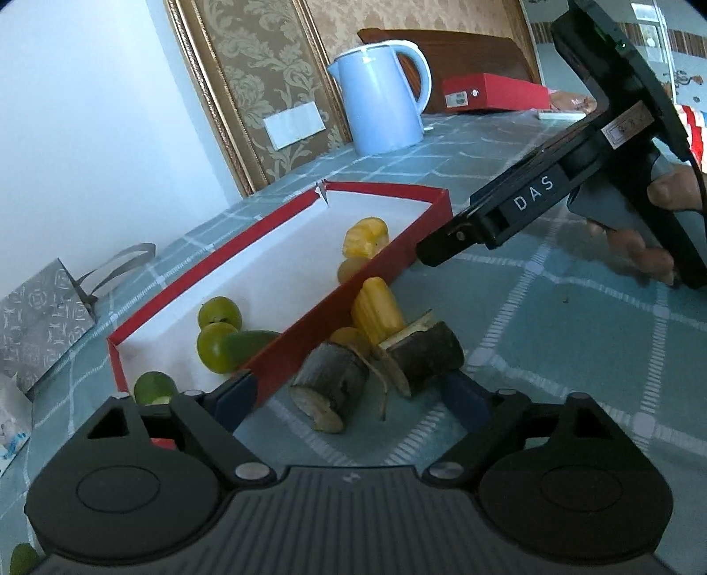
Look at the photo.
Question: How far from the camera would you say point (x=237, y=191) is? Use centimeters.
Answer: 73.8

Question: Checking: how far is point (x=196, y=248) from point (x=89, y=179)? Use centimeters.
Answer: 39.0

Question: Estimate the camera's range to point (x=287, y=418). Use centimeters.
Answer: 18.2

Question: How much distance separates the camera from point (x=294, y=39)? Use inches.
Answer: 27.9

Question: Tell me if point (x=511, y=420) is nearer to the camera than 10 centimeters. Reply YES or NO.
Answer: YES

